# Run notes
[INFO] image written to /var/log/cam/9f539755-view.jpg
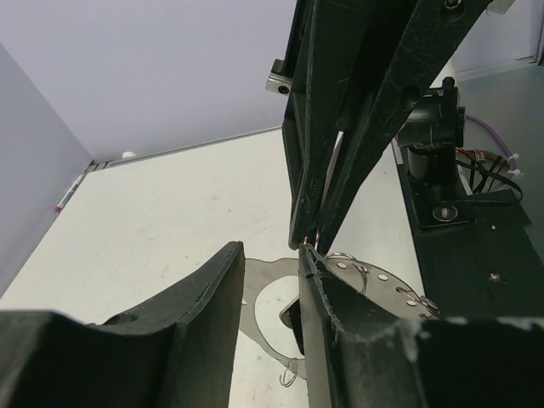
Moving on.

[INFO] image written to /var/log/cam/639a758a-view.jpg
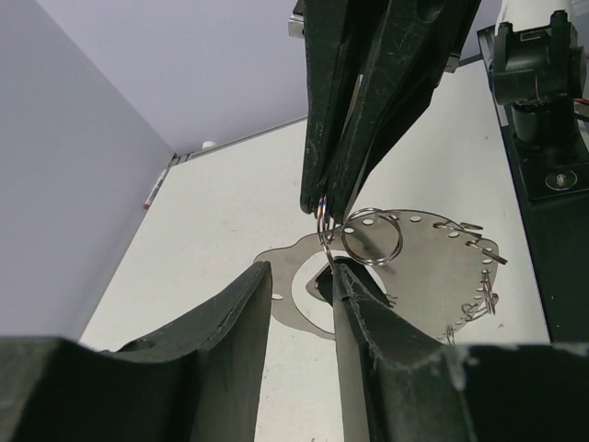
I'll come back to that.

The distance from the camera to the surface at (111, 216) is 0.856 m.
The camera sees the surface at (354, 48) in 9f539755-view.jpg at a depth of 0.135 m.
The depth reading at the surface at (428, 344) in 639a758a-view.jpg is 0.072 m.
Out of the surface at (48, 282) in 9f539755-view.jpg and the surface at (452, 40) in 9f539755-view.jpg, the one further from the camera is the surface at (48, 282) in 9f539755-view.jpg.
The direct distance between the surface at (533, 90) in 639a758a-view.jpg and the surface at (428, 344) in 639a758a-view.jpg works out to 0.402 m.
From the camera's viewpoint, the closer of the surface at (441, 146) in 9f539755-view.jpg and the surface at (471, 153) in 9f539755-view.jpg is the surface at (441, 146) in 9f539755-view.jpg.
